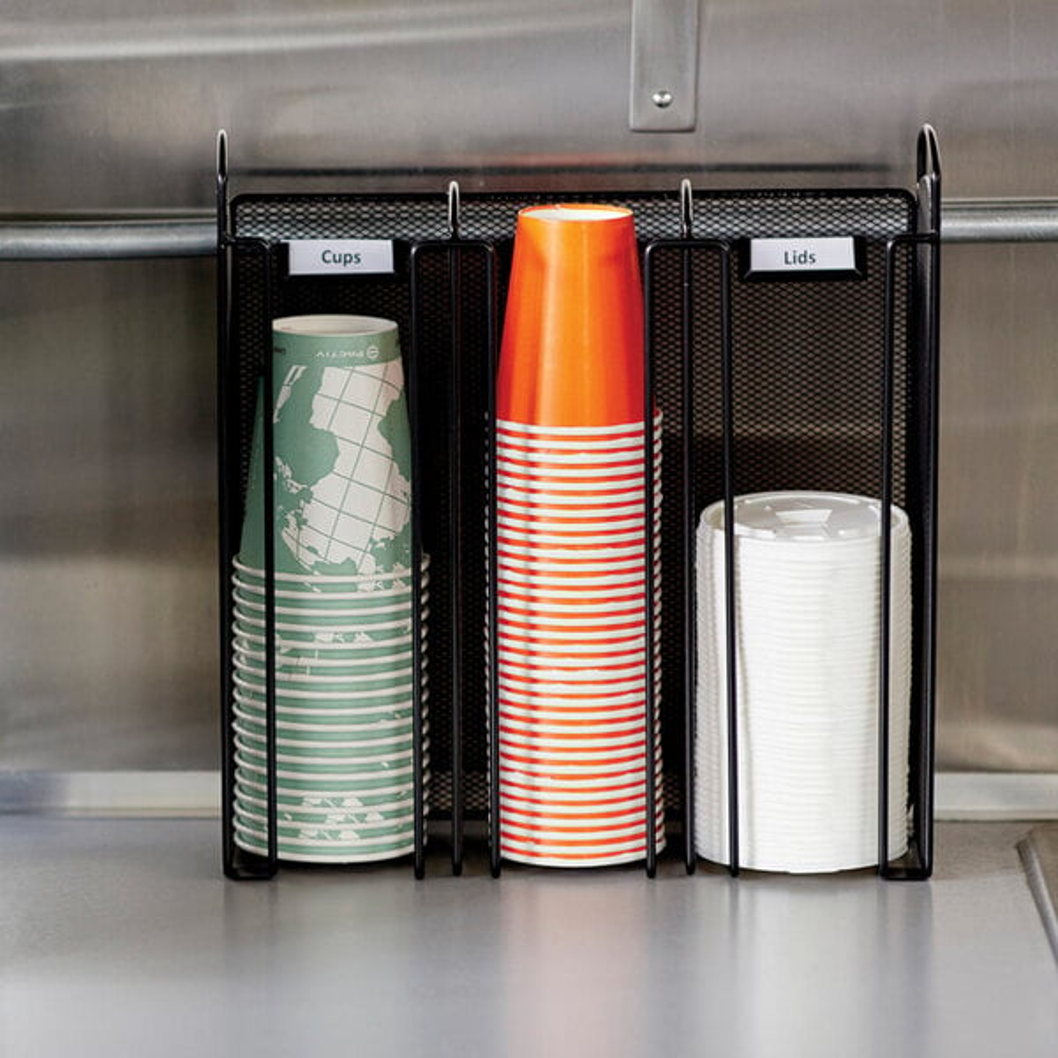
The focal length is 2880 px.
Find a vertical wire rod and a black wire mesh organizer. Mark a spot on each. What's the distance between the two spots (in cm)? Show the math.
Vertical wire rod: pixel (418, 551), depth ≈ 147.2 cm
Black wire mesh organizer: pixel (715, 439), depth ≈ 156.9 cm
Gap in the image plane ≈ 16.9 cm
Depth gap = 156.9 − 147.2 = 9.7 cm
Straight-line distance = √(gap in the image plane² + depth gap²) = √(16.9² + 9.7²) = 19.5 cm
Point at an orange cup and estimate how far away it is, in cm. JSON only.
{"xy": [573, 320], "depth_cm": 144.5}
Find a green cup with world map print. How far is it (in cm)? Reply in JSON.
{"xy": [334, 452], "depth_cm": 147.0}
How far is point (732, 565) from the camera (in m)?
1.468
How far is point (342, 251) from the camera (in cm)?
149.5
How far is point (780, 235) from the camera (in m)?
1.531
